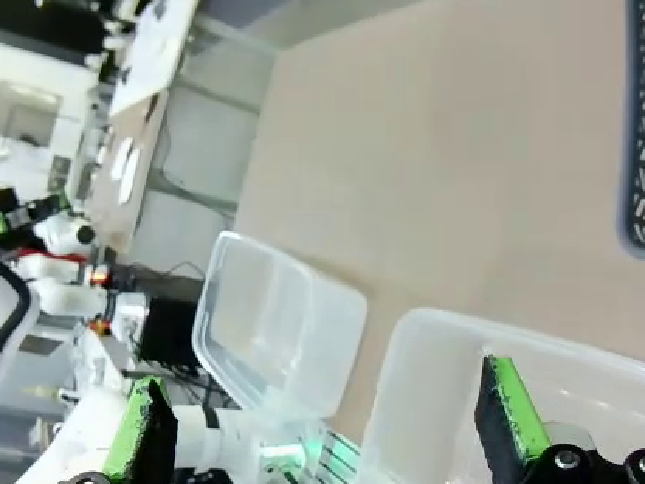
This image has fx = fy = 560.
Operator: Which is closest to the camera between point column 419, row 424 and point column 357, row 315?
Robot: point column 419, row 424
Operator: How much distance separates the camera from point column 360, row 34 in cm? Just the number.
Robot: 86.4
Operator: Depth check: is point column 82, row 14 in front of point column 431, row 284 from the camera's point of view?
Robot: No.
